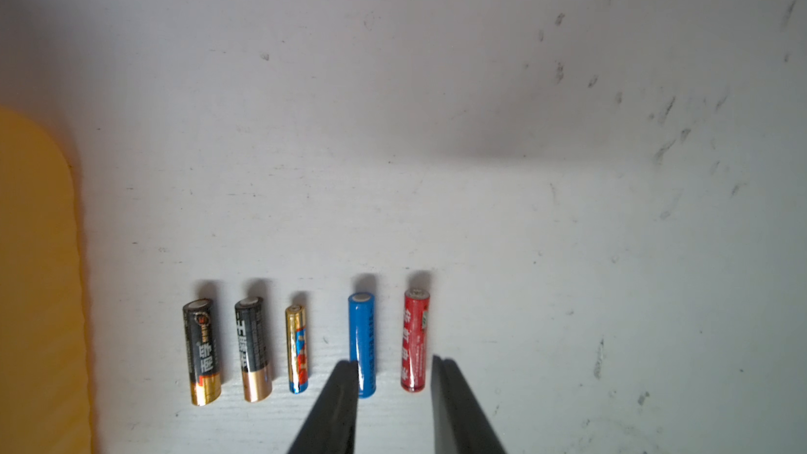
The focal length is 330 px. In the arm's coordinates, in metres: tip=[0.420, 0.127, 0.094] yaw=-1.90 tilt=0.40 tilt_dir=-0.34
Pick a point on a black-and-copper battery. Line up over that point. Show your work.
Black-and-copper battery: pixel (198, 310)
Where the gripper would land: (390, 281)
Offset right in the image ≈ -0.096 m
Offset up in the image ≈ -0.011 m
Image right, in the arm's axes = (cos(yaw), sin(yaw)) = (cos(-1.90), sin(-1.90)) = (-0.323, -0.946)
Image up, in the arm's axes = (-sin(yaw), cos(yaw)) = (0.946, -0.323)
Move = offset right × image right + offset up × image up = -0.096 × (-0.323, -0.946) + (-0.011) × (0.946, -0.323) = (0.021, 0.094) m
New position = tip + move = (0.420, 0.127) + (0.021, 0.094) = (0.441, 0.221) m
Distance to move = √(0.021² + 0.094²) = 0.096 m
Lined up before moving (within 0.02 m)? 0.096 ≥ 0.02, so no
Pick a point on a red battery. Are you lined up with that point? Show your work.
Red battery: pixel (415, 296)
Where the gripper would land: (390, 281)
Offset right in the image ≈ 0.013 m
Offset up in the image ≈ -0.004 m
Image right, in the arm's axes = (cos(yaw), sin(yaw)) = (cos(-1.90), sin(-1.90)) = (-0.323, -0.946)
Image up, in the arm's axes = (-sin(yaw), cos(yaw)) = (0.946, -0.323)
Move = offset right × image right + offset up × image up = 0.013 × (-0.323, -0.946) + (-0.004) × (0.946, -0.323) = (-0.008, -0.011) m
New position = tip + move = (0.420, 0.127) + (-0.008, -0.011) = (0.412, 0.116) m
Distance to move = √((-0.008)² + (-0.011)²) = 0.014 m
Lined up (within 0.02 m)? 0.014 < 0.02, so yes
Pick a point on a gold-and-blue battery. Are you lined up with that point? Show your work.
Gold-and-blue battery: pixel (295, 315)
Where the gripper would land: (390, 281)
Offset right in the image ≈ -0.048 m
Offset up in the image ≈ -0.013 m
Image right, in the arm's axes = (cos(yaw), sin(yaw)) = (cos(-1.90), sin(-1.90)) = (-0.323, -0.946)
Image up, in the arm's axes = (-sin(yaw), cos(yaw)) = (0.946, -0.323)
Move = offset right × image right + offset up × image up = -0.048 × (-0.323, -0.946) + (-0.013) × (0.946, -0.323) = (0.003, 0.050) m
New position = tip + move = (0.420, 0.127) + (0.003, 0.050) = (0.423, 0.177) m
Distance to move = √(0.003² + 0.050²) = 0.050 m
Lined up (within 0.02 m)? 0.050 ≥ 0.02, so no
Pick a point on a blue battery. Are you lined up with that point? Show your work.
Blue battery: pixel (360, 300)
Where the gripper would land: (390, 281)
Offset right in the image ≈ -0.015 m
Offset up in the image ≈ -0.005 m
Image right, in the arm's axes = (cos(yaw), sin(yaw)) = (cos(-1.90), sin(-1.90)) = (-0.323, -0.946)
Image up, in the arm's axes = (-sin(yaw), cos(yaw)) = (0.946, -0.323)
Move = offset right × image right + offset up × image up = -0.015 × (-0.323, -0.946) + (-0.005) × (0.946, -0.323) = (0.000, 0.016) m
New position = tip + move = (0.420, 0.127) + (0.000, 0.016) = (0.420, 0.143) m
Distance to move = √(0.000² + 0.016²) = 0.016 m
Lined up (within 0.02 m)? 0.016 < 0.02, so yes
